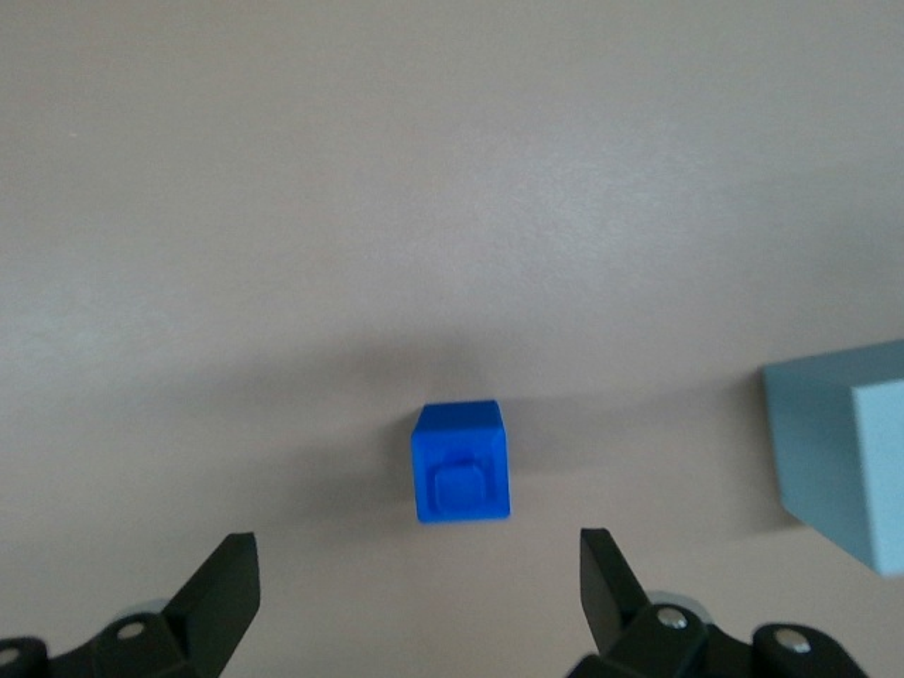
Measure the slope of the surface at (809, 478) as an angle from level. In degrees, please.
88
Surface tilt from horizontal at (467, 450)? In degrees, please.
11
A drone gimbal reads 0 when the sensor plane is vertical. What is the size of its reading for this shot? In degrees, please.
84
